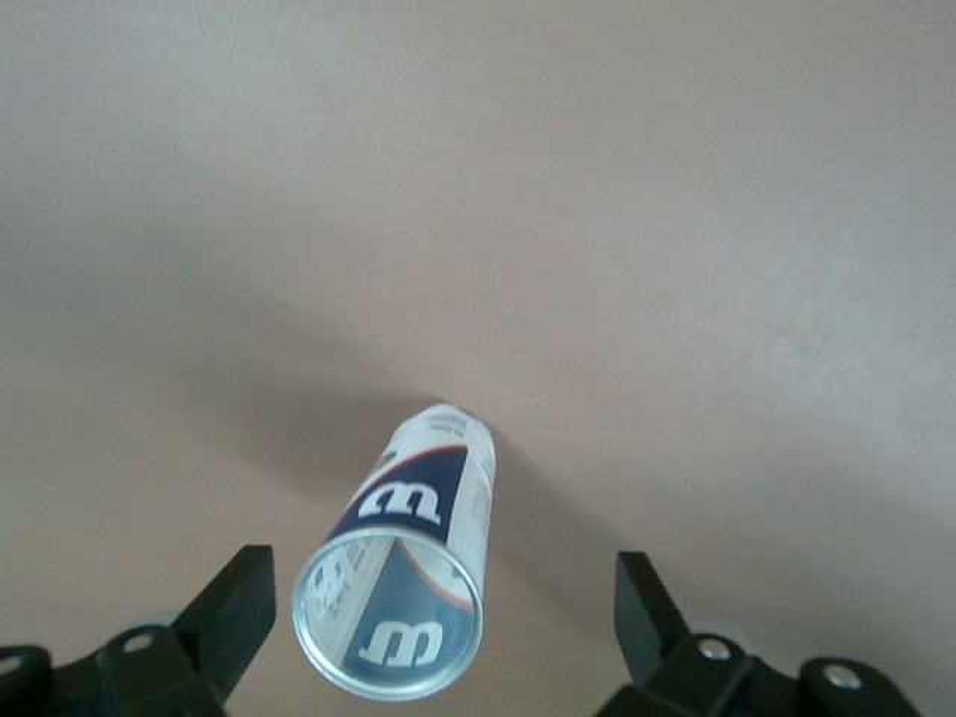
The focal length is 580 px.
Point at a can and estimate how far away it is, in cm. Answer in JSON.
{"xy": [413, 529], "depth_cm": 24.4}
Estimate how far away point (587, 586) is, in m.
0.443
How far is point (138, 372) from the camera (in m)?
0.432
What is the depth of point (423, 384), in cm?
42.3
